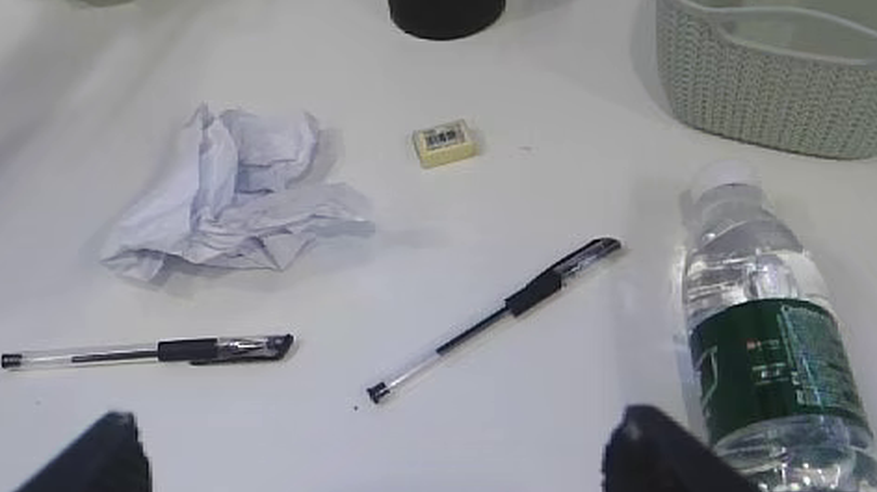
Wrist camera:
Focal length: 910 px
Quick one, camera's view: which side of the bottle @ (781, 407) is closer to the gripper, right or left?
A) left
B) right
A
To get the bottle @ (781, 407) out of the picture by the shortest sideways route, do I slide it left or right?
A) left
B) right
B
